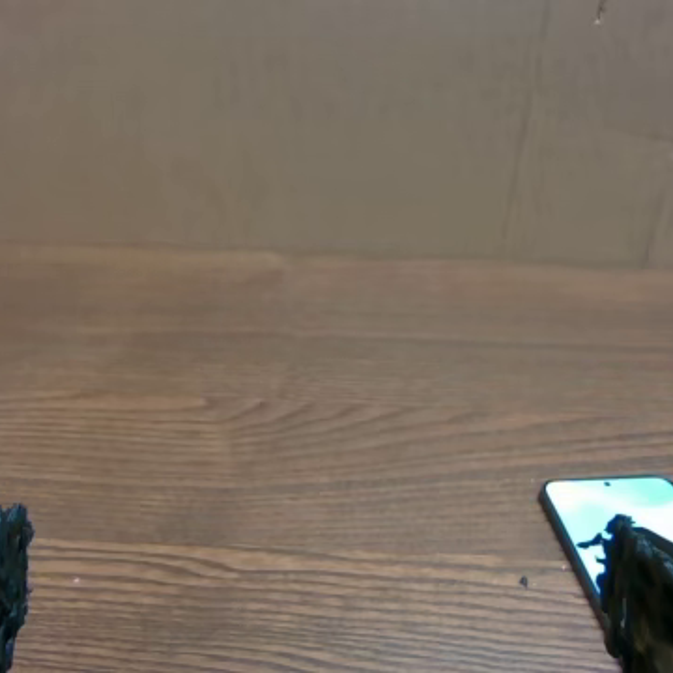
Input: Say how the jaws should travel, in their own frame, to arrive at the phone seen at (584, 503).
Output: 139 mm to the right, 147 mm down, 177 mm forward
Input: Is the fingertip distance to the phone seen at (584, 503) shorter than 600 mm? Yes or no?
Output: yes
